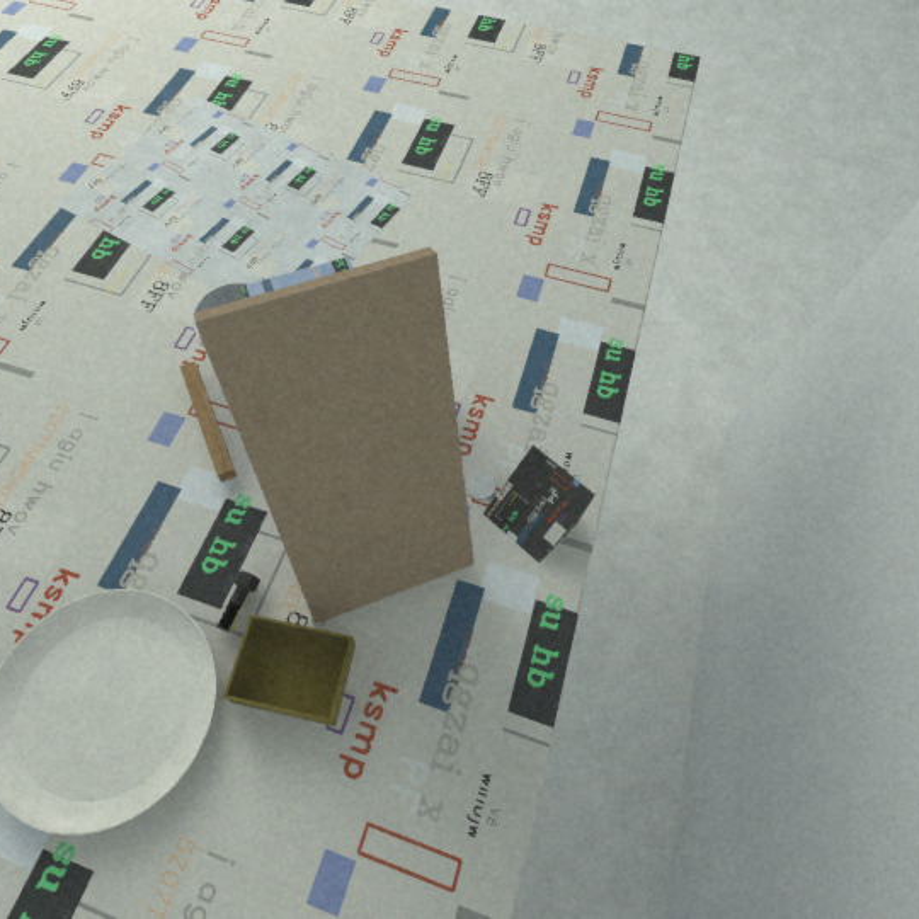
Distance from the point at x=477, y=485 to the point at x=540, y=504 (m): 0.05
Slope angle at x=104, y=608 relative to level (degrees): 25
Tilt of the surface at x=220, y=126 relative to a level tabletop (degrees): 0
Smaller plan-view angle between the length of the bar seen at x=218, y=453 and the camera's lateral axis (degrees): 64
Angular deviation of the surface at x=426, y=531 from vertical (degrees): 23
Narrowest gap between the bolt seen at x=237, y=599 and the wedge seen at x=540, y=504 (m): 0.17
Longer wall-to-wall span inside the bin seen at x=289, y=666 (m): 0.07
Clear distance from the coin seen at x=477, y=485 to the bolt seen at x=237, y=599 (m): 0.17
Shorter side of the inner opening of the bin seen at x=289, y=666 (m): 0.05
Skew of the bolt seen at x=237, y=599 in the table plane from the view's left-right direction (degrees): 71
